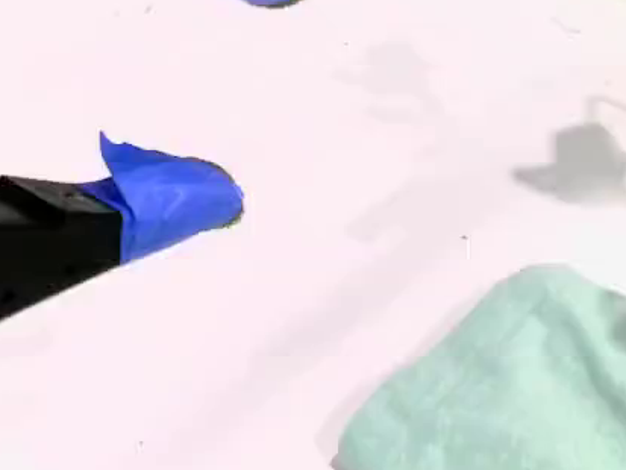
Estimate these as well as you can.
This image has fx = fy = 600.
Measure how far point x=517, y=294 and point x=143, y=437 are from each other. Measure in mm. 152
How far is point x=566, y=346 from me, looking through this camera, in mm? 213
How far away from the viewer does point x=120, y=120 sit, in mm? 340
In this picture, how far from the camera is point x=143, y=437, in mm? 228
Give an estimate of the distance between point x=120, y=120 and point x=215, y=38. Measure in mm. 81
